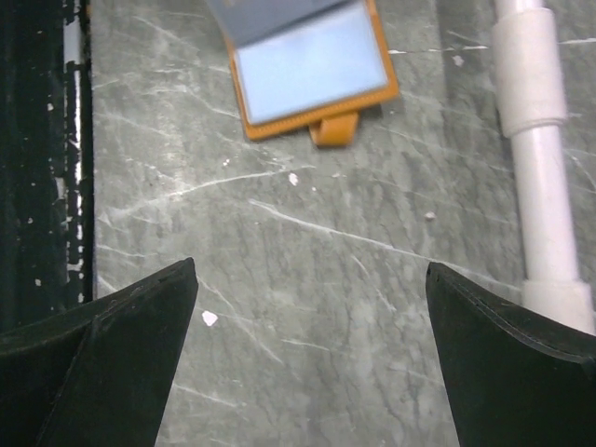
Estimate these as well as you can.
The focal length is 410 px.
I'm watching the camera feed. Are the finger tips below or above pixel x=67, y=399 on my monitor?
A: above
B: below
A
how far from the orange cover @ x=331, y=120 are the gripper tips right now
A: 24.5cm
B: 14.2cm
B
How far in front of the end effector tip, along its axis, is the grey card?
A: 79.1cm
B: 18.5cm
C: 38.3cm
B
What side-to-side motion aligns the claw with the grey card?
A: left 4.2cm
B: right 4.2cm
A
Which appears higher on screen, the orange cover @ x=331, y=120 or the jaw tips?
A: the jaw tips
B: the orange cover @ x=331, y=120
B
